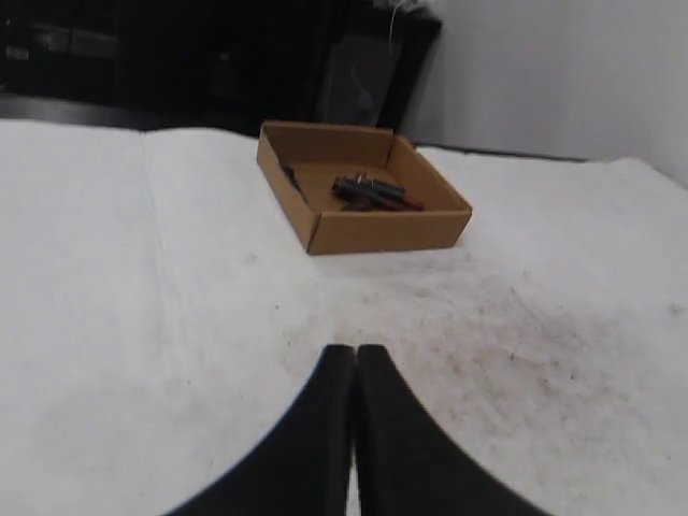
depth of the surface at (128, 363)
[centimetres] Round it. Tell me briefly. Roughly 29 cm from the viewpoint.
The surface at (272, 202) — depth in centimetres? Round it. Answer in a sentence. It's roughly 47 cm from the lens.
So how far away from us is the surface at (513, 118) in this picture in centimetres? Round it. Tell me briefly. Maybe 117 cm.
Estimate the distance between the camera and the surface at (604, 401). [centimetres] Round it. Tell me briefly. 38 cm, roughly.
